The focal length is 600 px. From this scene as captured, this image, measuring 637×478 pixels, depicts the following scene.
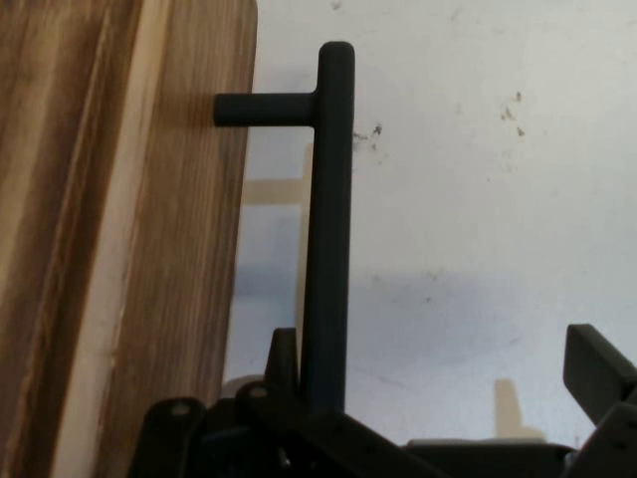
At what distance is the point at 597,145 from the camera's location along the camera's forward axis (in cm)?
28.3

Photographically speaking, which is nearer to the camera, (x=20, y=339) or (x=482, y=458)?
(x=482, y=458)

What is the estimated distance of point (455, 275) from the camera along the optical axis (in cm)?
26.8

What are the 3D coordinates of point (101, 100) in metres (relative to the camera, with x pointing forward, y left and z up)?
(0.164, 0.059, 0.037)

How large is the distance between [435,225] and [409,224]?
0.039ft

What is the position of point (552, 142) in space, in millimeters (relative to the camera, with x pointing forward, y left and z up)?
(286, -110, 45)

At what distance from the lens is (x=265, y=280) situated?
0.912ft

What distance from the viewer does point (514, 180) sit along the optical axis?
28.1cm

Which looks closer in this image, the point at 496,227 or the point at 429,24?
the point at 496,227

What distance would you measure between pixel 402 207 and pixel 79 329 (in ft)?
0.565

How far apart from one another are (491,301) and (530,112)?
3.86 inches

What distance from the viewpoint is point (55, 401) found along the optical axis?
5.46 inches

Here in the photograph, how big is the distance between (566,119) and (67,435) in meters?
0.253

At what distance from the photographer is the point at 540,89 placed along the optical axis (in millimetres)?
297

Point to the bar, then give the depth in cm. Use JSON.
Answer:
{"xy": [328, 218], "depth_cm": 20.8}

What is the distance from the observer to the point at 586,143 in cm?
28.4

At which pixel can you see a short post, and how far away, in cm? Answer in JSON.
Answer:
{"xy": [260, 109], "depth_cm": 23.7}

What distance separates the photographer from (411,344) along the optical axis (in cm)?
25.9

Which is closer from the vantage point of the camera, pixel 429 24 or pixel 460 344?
pixel 460 344
